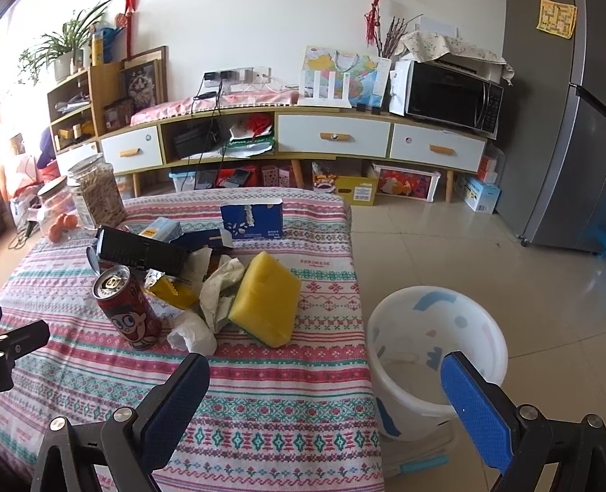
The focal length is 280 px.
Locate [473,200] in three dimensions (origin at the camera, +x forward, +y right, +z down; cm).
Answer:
(125.5, 88.7, -26.5)

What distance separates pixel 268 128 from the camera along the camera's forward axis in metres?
1.151

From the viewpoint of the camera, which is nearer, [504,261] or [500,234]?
[504,261]

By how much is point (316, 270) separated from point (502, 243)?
1087 millimetres

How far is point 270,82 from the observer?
3.981 ft

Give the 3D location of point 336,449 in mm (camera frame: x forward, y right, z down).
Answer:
(185, 25, 170)

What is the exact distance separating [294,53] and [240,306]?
52.80 inches

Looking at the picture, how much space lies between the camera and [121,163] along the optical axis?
1.136 metres

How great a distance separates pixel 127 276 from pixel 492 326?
0.432 meters

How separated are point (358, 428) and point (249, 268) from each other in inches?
7.66

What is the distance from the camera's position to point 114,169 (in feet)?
3.779

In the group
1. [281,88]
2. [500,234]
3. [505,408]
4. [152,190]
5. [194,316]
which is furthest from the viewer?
[152,190]

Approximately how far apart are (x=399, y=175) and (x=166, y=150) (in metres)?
1.099

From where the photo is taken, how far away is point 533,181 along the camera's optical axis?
0.910 m

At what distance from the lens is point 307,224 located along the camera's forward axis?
46.4cm

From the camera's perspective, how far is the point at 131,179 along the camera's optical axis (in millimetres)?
1229

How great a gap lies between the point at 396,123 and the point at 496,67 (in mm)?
571

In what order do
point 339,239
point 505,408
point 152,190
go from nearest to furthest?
point 505,408 → point 339,239 → point 152,190

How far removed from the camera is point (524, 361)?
54.0cm

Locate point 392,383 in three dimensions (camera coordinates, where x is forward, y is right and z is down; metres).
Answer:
(0.246, 0.090, 0.139)

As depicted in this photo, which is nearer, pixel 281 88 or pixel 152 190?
pixel 281 88

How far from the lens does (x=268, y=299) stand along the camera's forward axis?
0.262 metres

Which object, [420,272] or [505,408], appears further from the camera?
[420,272]
